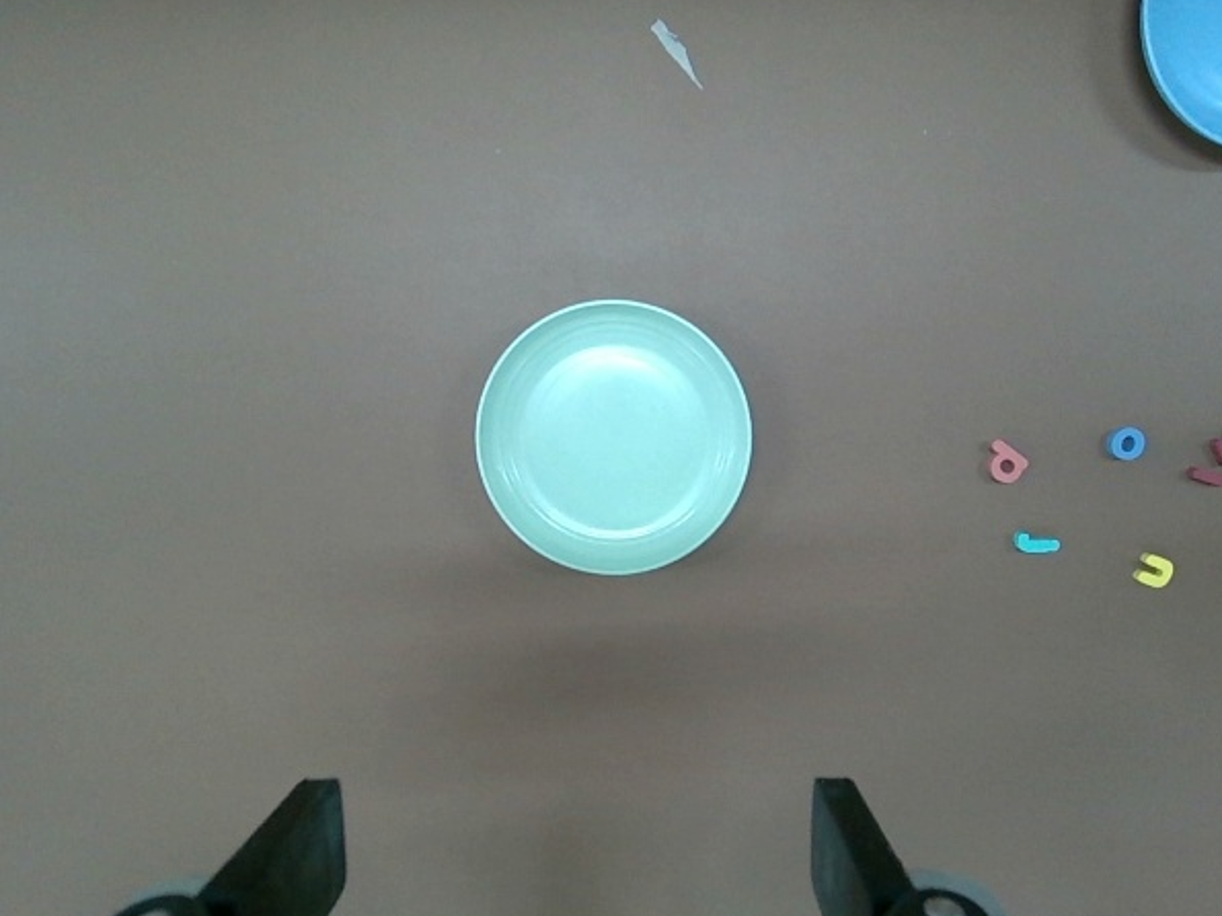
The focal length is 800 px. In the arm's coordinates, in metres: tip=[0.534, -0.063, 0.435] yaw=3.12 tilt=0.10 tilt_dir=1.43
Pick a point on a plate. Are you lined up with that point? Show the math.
Plate: at (613, 434)
Where the gripper would land: (623, 470)
Offset right in the picture: about -0.008 m
Offset up in the picture: about 0.027 m
Picture right, in the arm's axes = (cos(yaw), sin(yaw)) = (cos(3.12), sin(3.12)) = (-1.000, 0.022)
Picture up, in the arm's axes = (-sin(yaw), cos(yaw)) = (-0.022, -1.000)
Move = offset right * picture right + offset up * picture up = -0.008 * (-1.000, 0.022) + 0.027 * (-0.022, -1.000) = (0.007, -0.027) m
Goal = tip + move = (0.534, -0.063) + (0.007, -0.027) = (0.541, -0.090) m
Distance to move = sqrt(0.007^2 + (-0.027)^2) = 0.028 m
Lined up (within 0.02 m)? 0.028 >= 0.02, so no
